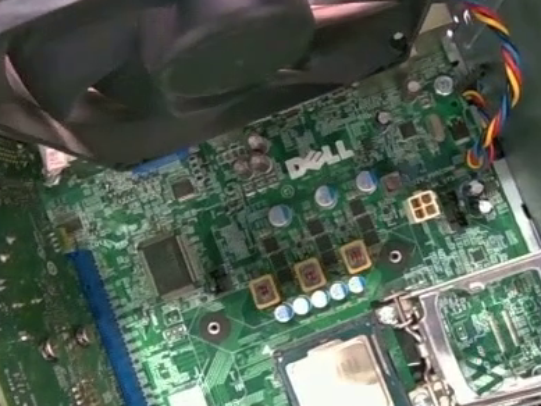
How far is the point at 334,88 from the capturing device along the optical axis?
0.548 ft

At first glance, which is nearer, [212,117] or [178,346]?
[212,117]

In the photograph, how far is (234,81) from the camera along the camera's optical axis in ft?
0.437

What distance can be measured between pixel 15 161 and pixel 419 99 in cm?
14.9

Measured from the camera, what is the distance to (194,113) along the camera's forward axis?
0.538ft

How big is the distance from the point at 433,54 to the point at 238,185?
93 mm

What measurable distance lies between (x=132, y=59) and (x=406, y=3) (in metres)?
0.067

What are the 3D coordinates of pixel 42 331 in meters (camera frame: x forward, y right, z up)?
(0.173, -0.068, -0.039)

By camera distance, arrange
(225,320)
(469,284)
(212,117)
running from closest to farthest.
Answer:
(212,117) → (469,284) → (225,320)

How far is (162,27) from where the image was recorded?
10.9 cm

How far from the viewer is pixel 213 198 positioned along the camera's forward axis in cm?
21.9

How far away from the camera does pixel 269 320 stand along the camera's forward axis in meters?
0.213

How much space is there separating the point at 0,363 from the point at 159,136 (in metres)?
0.073

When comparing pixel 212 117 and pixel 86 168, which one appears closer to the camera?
pixel 212 117

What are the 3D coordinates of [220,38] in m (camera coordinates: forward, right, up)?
(0.110, -0.010, 0.032)

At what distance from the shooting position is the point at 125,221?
0.222m

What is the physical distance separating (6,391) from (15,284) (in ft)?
0.112

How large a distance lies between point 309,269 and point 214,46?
11.2 cm

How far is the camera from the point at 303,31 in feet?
0.400

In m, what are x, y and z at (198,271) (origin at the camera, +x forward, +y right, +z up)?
(0.218, -0.028, -0.027)

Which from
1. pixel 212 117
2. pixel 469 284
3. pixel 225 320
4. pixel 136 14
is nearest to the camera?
pixel 136 14

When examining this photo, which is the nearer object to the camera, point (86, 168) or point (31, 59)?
point (31, 59)

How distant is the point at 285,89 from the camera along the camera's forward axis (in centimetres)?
16.7
